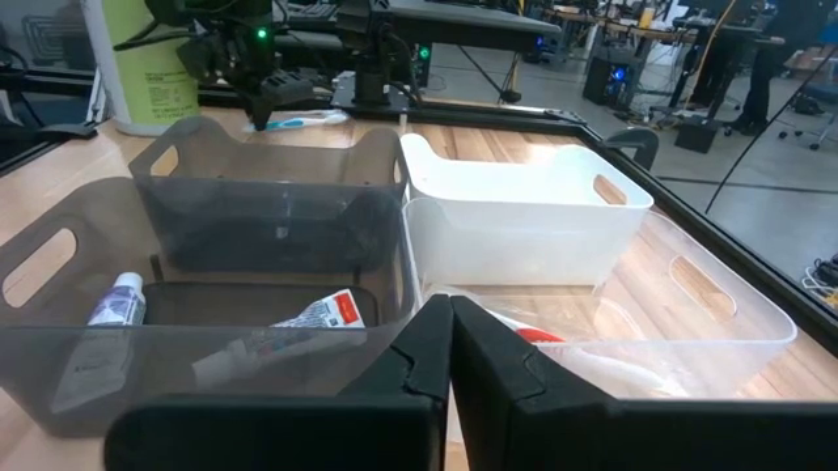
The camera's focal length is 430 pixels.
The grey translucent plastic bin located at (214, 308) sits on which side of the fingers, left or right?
Left.
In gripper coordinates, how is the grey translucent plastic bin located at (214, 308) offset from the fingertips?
Left by 15.3 cm; down by 9.5 cm; forward by 16.6 cm.
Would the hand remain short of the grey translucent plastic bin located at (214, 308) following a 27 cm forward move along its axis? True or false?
False.
